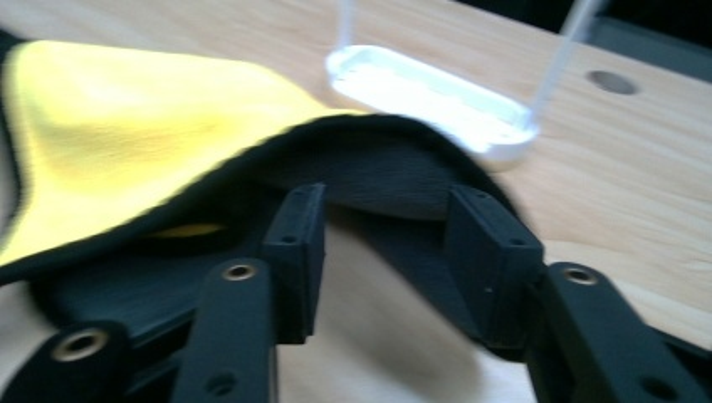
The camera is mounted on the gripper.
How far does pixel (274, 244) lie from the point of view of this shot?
Depth: 7.4 cm.
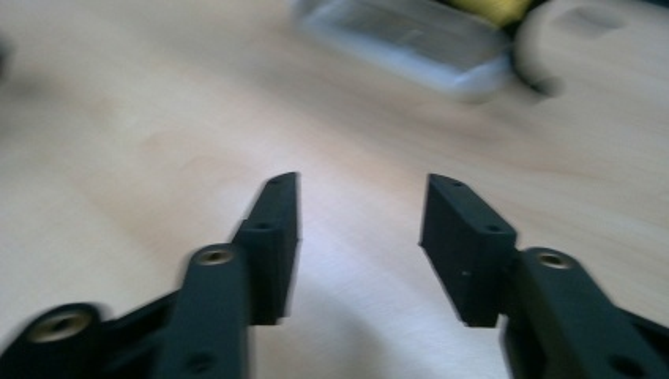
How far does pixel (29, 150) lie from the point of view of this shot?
Depth: 17.6 cm.
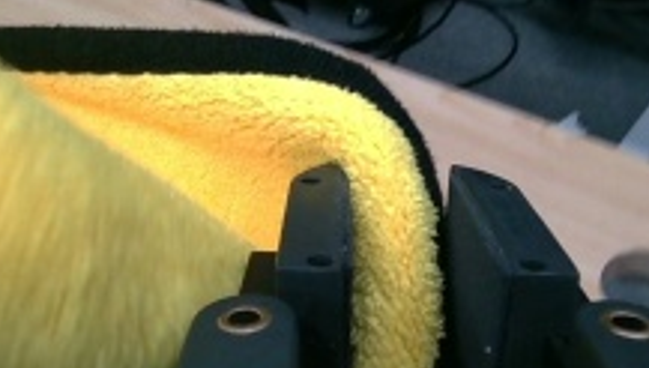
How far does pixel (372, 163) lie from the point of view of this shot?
Depth: 10.1 cm.
